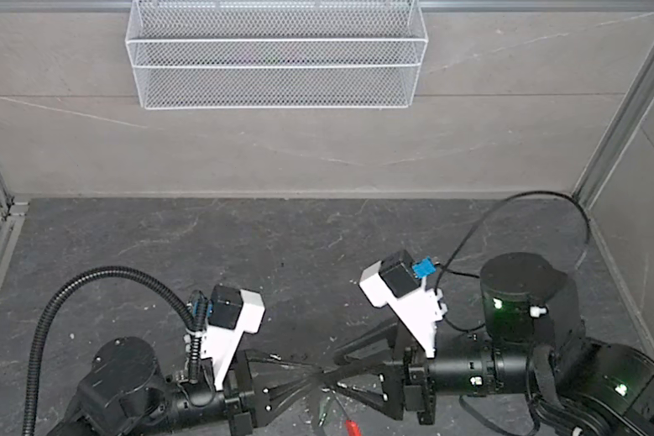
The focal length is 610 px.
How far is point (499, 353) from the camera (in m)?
0.529
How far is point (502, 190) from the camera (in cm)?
124.9
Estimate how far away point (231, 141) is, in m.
1.165
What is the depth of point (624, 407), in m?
0.456
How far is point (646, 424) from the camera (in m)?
0.449
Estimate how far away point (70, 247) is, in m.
1.153
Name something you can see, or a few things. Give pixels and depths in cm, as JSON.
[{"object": "white wire mesh basket", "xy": [175, 44], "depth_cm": 91.9}]
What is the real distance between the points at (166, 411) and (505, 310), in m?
0.316
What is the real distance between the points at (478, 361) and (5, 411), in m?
0.736
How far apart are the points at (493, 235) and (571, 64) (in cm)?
32.7
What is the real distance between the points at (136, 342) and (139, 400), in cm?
5.0
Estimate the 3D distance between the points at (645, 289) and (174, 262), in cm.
85.7
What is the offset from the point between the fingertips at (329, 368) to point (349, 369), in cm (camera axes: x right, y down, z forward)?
1.5, -0.7, -4.0
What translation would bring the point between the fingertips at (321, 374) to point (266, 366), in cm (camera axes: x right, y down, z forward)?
-5.6, -1.3, -2.6
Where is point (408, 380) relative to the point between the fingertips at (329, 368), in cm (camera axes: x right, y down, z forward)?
6.0, -0.5, -7.9
